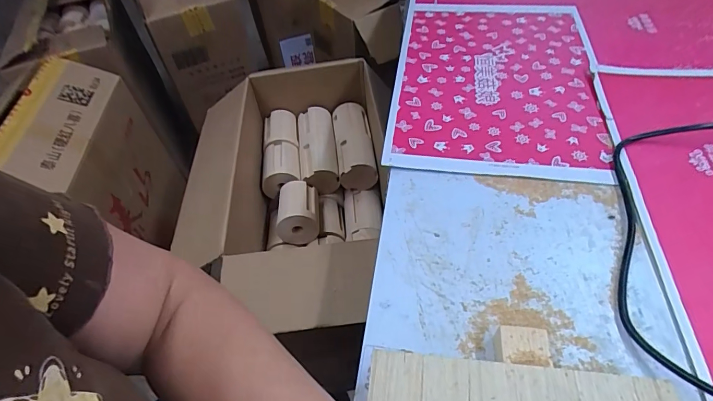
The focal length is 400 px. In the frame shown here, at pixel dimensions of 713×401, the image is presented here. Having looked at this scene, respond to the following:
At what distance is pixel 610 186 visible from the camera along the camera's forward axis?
44.0cm

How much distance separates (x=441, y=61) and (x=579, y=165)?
26.4 centimetres

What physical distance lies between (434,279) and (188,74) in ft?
3.652

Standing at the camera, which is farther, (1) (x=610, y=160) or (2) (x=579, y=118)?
(2) (x=579, y=118)

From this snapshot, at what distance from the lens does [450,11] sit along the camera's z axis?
75.1cm

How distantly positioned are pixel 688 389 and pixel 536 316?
113 mm

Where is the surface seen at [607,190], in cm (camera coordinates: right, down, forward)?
(27.1, -1.1, 43.8)

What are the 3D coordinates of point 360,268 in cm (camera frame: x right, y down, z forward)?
(0.6, 8.5, 50.4)

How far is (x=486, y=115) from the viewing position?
0.532 m

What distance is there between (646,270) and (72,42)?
1.322 m

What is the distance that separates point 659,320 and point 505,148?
0.234 m

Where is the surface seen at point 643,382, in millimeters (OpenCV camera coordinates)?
(202, 128, 284)

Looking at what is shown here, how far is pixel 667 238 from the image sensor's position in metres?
0.398

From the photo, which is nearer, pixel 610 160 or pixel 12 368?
pixel 12 368

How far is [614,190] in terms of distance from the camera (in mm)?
436

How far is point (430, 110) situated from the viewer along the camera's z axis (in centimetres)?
53.5

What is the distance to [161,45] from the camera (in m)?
1.148

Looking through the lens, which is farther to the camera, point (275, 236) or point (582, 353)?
point (275, 236)

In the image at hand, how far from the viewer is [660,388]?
0.282m

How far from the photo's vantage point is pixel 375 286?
0.383 meters

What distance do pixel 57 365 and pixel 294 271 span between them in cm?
35.8

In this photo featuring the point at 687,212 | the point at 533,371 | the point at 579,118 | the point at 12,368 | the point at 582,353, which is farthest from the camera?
the point at 579,118

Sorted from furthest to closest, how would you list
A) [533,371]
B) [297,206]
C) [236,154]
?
[236,154], [297,206], [533,371]
